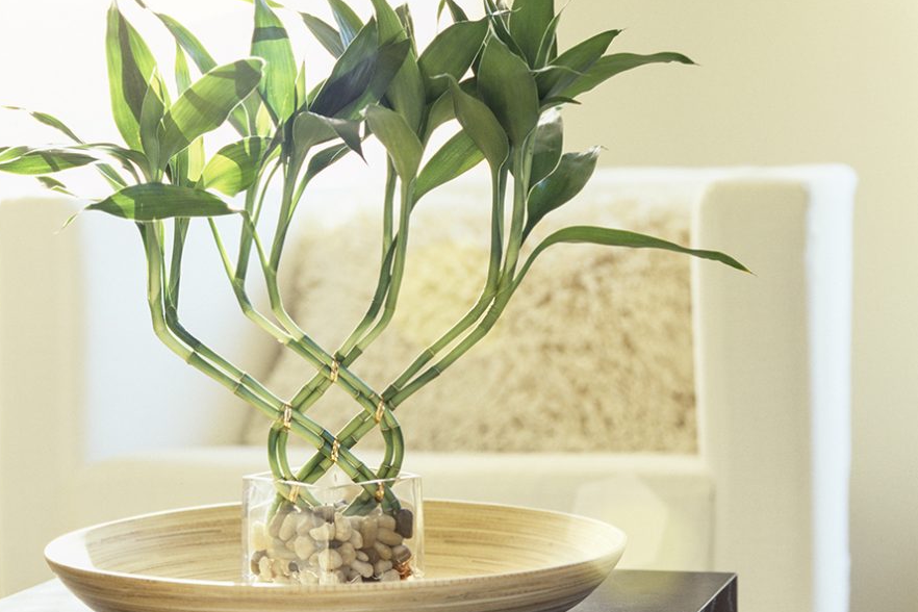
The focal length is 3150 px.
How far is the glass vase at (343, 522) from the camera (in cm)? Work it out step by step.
Endpoints: (243, 528), (422, 528)
Real span ≈ 10.3 cm
Span in the image = 422 - 243 = 179 px
Distance from the camera = focal length × real span / span in the image = 3150 × 10.3 / 179 = 181.3 cm
